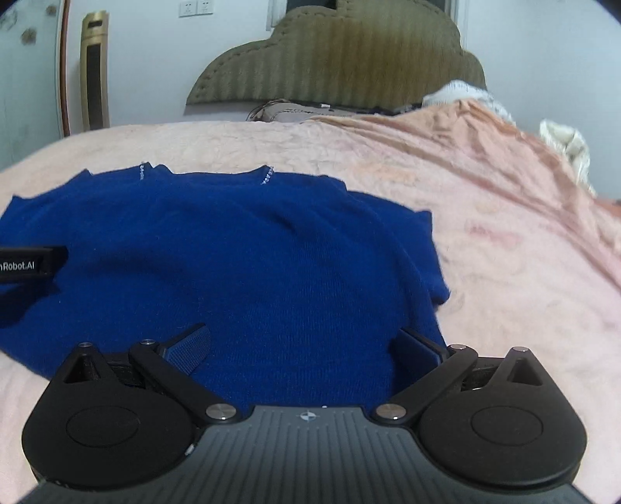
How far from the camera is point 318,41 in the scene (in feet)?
3.731

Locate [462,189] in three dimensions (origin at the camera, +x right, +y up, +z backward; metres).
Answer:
(0.220, 0.099, -0.361)

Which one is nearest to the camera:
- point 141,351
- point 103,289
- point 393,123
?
point 141,351

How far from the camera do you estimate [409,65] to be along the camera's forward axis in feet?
4.221

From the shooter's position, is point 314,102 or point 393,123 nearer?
point 393,123

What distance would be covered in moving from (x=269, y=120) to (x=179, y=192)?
37.16 inches

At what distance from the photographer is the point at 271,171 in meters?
0.323

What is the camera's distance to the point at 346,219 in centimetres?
22.5

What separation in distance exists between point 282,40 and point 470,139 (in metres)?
1.073

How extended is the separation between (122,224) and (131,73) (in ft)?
4.672

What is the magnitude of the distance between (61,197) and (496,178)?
0.618 metres

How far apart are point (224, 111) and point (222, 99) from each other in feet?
0.222

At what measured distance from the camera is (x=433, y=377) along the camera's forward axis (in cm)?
7.0

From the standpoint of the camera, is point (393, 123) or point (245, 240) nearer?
point (245, 240)

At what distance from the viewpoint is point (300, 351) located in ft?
0.458

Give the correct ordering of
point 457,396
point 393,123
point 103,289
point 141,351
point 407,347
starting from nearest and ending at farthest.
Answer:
point 457,396 → point 141,351 → point 407,347 → point 103,289 → point 393,123

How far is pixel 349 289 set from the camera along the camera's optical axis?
17.2 cm

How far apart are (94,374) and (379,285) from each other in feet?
0.512

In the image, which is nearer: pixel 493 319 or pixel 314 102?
pixel 493 319

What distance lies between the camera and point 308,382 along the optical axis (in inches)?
4.94

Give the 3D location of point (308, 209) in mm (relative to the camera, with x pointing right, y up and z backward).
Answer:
(1, 39, -226)

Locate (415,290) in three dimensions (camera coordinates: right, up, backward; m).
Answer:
(0.066, -0.019, -0.167)

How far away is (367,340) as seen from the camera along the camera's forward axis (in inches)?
5.80
